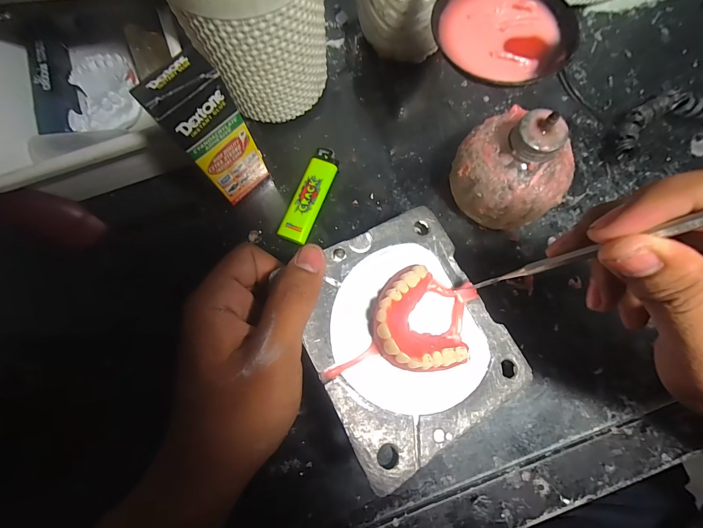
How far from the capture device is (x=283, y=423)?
6.06 inches

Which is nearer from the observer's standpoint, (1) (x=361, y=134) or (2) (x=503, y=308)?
(2) (x=503, y=308)

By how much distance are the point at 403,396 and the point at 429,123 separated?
8.61 inches

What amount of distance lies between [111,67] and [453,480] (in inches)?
15.62

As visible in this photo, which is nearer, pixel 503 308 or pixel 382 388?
pixel 382 388

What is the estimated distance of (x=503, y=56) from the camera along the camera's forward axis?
0.534 feet

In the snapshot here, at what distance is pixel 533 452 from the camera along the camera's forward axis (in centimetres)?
21.7

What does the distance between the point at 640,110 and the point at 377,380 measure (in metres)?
0.294

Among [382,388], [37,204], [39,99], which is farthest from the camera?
[37,204]

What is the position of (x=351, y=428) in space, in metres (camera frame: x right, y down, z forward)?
(0.000, 0.085, 0.165)

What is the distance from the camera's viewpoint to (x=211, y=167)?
0.668 ft

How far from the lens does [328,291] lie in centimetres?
18.4

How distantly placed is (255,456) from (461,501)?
14.8 cm

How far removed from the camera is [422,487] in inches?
8.42

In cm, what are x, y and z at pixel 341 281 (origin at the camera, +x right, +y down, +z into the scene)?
(-0.6, 1.0, 18.8)

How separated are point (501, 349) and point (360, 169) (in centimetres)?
16.8

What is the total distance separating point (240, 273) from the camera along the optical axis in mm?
187

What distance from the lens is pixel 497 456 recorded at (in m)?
0.217

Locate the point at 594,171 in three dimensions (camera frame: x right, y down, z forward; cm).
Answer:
(19.8, -7.5, 26.0)

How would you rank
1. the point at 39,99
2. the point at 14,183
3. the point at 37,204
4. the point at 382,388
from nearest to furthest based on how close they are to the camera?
the point at 382,388
the point at 14,183
the point at 39,99
the point at 37,204

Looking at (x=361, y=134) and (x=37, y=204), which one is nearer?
(x=361, y=134)

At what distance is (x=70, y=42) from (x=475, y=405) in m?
0.427

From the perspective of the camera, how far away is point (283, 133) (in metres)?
0.268
